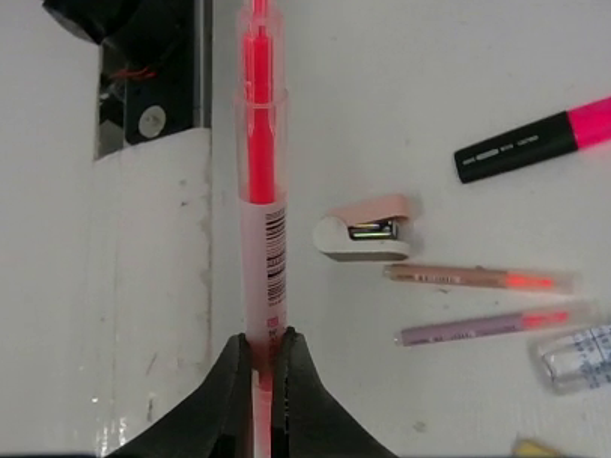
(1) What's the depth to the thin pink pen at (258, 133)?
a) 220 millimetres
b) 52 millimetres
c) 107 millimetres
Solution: c)
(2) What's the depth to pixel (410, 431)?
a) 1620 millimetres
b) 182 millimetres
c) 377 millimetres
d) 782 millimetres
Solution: c)
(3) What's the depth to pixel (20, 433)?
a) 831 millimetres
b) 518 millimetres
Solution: b)
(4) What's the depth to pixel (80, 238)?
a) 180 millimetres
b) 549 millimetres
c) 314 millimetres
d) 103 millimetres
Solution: b)
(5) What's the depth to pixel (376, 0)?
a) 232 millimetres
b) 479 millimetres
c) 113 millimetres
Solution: b)
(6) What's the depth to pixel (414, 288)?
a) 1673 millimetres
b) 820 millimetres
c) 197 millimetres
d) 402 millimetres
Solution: d)
